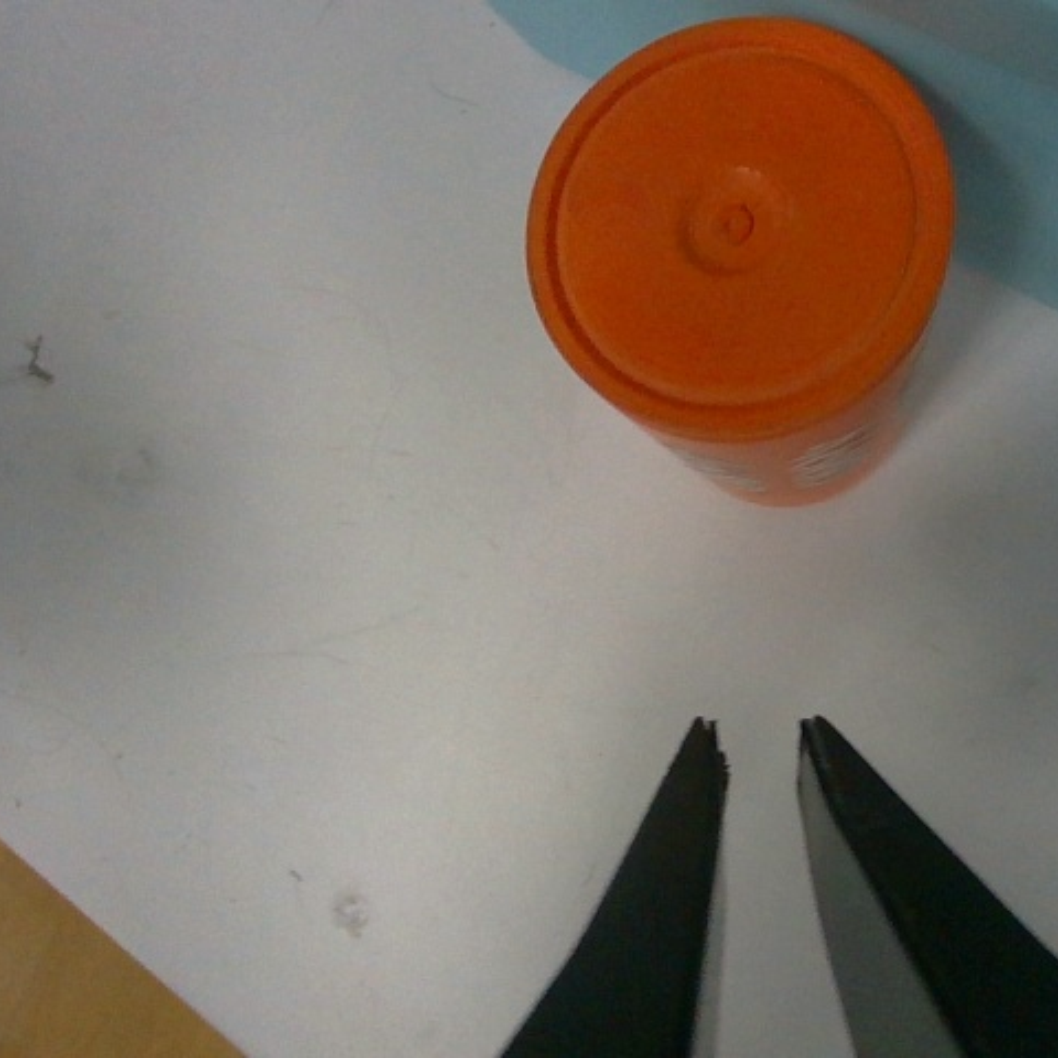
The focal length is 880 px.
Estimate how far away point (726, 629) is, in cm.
17.5
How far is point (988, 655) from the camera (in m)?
0.16
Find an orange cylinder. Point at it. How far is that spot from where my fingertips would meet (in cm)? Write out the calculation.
Where the fingertips would meet: at (720, 736), depth ≈ 10.0 cm
Orange cylinder: at (741, 219), depth ≈ 10.0 cm
Forward = object depth − fingertip depth = 10.0 − 10.0 = 0.0 cm
Right of the fingertips ≈ 0.2 cm
Down from the fingertips ≈ -5.9 cm
Straight-line distance = √(forward² + right² + down²) = √(0.0² + 0.2² + (-5.9)²) = 5.9 cm
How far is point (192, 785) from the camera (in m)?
0.20
